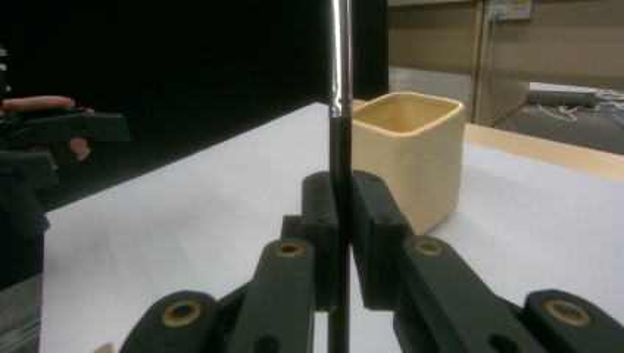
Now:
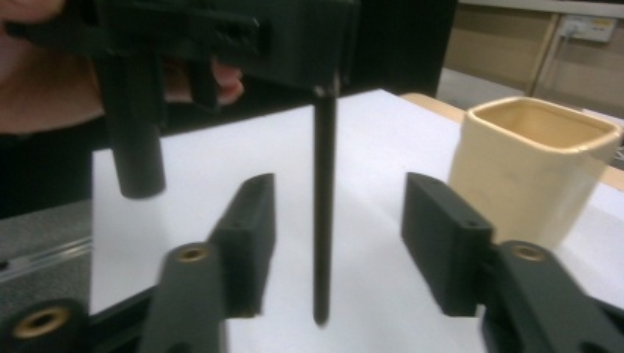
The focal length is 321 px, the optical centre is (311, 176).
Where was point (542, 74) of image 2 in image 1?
[482, 57]
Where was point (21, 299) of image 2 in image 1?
out of view
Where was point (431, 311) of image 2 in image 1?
hidden
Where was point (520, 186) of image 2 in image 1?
[389, 169]
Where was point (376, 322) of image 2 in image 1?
hidden
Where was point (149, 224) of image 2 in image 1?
[96, 268]
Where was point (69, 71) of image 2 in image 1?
out of view
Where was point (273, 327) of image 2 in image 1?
hidden
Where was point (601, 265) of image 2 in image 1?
[489, 222]
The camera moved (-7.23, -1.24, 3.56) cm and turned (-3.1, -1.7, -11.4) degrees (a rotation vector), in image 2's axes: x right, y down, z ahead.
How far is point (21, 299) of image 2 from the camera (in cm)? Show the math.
Match in image 1: out of view, so can't triangulate
Estimated depth ≈ 103.1 cm
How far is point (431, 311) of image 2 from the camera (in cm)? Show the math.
Match in image 1: hidden, so can't triangulate
Estimated depth ≈ 22.8 cm
